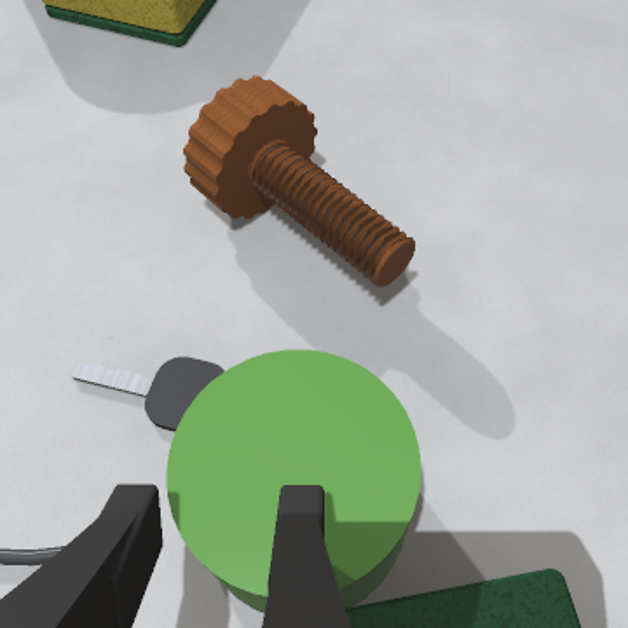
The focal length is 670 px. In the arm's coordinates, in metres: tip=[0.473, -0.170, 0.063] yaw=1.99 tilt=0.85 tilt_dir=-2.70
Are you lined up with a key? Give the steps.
Key: pixel (156, 389)
Where the gripper would land if lowered straight down: (227, 525)
Gap right in the image ≈ -0.034 m
Gap up in the image ≈ 0.052 m
Image right, in the arm's axes = (cos(yaw), sin(yaw)) = (cos(1.99), sin(1.99)) = (-0.407, 0.913)
Image up, in the arm's axes = (-sin(yaw), cos(yaw)) = (-0.913, -0.407)
Move = gap right × image right + gap up × image up = -0.034 × (-0.407, 0.913) + 0.052 × (-0.913, -0.407) = (-0.034, -0.052) m
Goal = tip + move = (0.473, -0.170) + (-0.034, -0.052) = (0.439, -0.222) m
Distance to move = √((-0.034)² + (-0.052)²) = 0.062 m
Lined up (within 0.02 m)? 0.062 ≥ 0.02, so no
